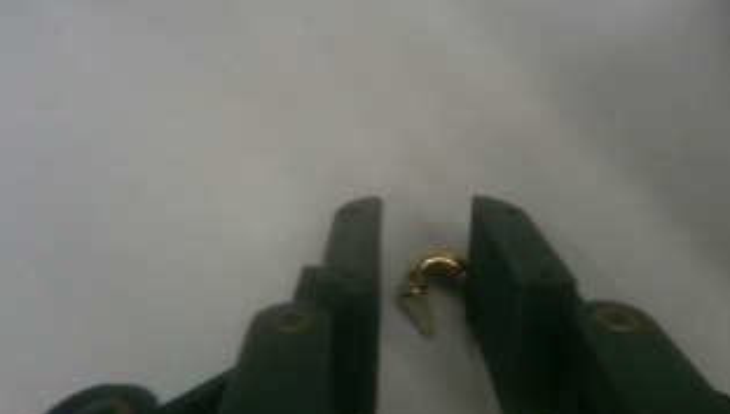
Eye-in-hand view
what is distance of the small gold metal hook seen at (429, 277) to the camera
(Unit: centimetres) Roughly 11.3 cm.
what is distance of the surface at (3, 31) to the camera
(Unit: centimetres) Roughly 13.8 cm.
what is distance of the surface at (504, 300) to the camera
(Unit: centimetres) Roughly 7.5 cm.
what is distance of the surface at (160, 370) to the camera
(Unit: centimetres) Roughly 11.0 cm.
